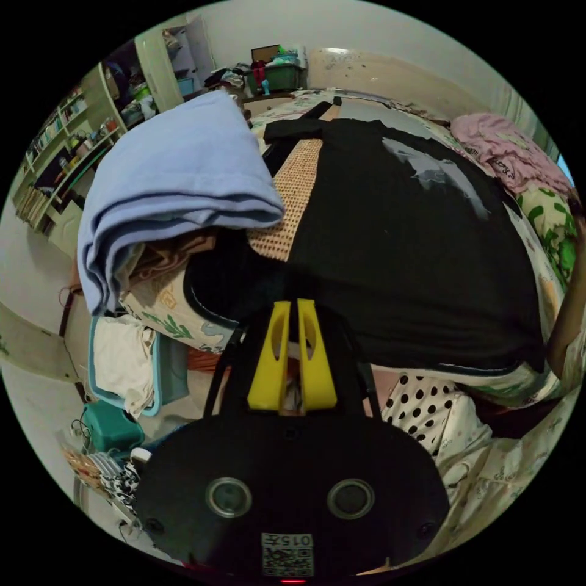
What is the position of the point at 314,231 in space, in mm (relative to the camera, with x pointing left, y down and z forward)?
(-23, -76, 186)

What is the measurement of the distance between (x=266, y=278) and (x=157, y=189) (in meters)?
0.125

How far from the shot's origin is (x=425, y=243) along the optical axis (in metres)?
0.164

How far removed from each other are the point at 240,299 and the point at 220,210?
8.8 centimetres

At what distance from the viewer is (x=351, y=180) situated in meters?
0.218

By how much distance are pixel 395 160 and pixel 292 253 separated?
12.29 inches

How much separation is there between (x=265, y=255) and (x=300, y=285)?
2.06 inches

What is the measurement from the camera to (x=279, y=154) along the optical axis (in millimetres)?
291

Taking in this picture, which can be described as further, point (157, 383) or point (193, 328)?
point (157, 383)

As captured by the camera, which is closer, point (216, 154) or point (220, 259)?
point (216, 154)

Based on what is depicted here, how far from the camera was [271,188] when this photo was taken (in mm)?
135

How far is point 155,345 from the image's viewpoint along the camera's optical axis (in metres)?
0.368

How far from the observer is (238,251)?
185 mm

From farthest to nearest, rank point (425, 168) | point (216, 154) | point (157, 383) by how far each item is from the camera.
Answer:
point (157, 383)
point (425, 168)
point (216, 154)

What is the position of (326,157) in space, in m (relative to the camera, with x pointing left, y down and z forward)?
(-0.060, -0.262, 0.251)

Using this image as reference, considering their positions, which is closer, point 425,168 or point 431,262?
point 431,262

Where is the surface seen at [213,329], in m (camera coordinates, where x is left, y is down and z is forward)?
(0.111, 0.042, 0.216)

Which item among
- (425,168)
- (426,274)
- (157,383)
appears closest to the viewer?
(426,274)

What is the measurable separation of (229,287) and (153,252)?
87 mm

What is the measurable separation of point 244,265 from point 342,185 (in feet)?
0.601

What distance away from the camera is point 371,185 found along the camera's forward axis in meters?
0.210

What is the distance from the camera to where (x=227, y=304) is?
16.8 cm

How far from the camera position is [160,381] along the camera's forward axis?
14.01 inches
